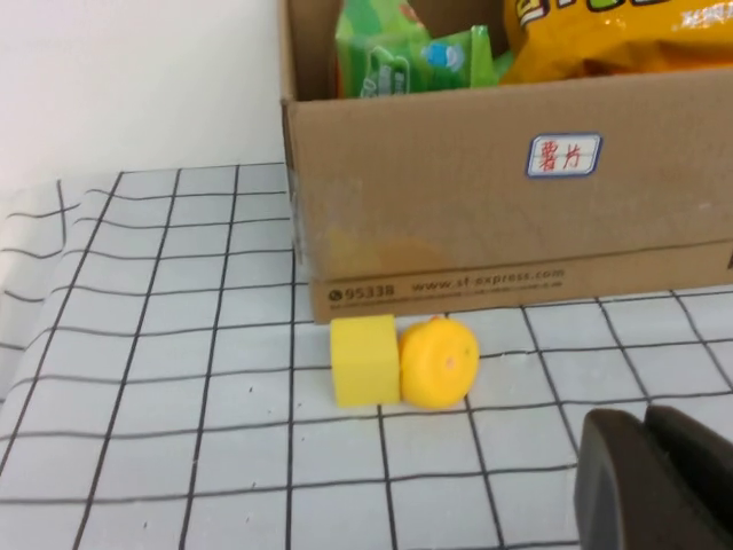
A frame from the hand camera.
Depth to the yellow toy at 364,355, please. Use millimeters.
Estimated at 363 mm.
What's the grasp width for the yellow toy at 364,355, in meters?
Best guess: 0.035 m.
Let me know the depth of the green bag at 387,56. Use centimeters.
I'd estimate 37.8 cm.
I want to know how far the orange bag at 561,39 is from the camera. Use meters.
Its depth is about 0.381 m.
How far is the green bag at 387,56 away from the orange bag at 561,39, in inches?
Around 3.8 in, point to point.
